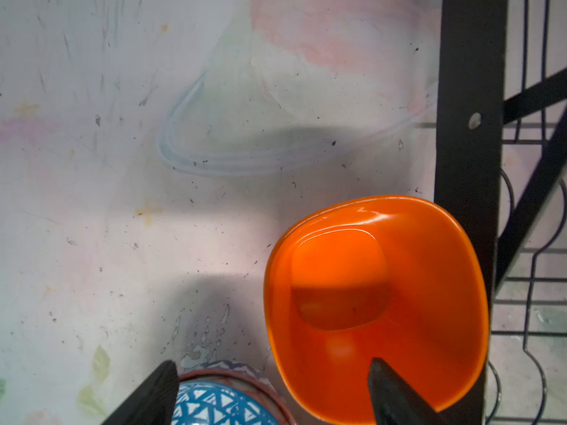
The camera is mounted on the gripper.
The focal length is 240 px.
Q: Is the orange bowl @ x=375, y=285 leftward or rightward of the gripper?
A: Confirmed: right.
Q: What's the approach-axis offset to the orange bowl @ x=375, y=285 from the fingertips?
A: About 9.3 cm.
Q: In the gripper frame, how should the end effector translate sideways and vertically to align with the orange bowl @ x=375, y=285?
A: Go 8.6 cm right and 4.1 cm down.
